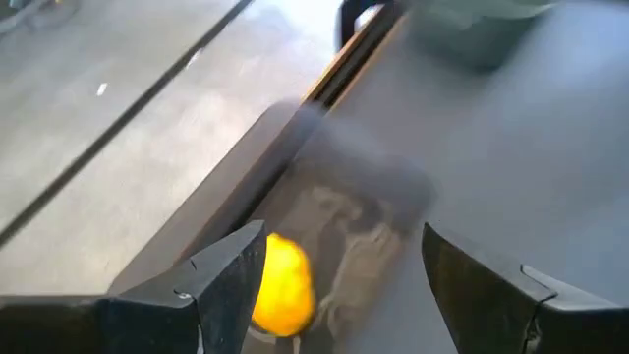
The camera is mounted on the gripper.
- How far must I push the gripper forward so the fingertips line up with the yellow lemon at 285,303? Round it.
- roughly 8 centimetres
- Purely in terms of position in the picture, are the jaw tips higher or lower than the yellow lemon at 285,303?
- higher
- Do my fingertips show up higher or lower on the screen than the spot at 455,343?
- higher
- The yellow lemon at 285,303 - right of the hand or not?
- no
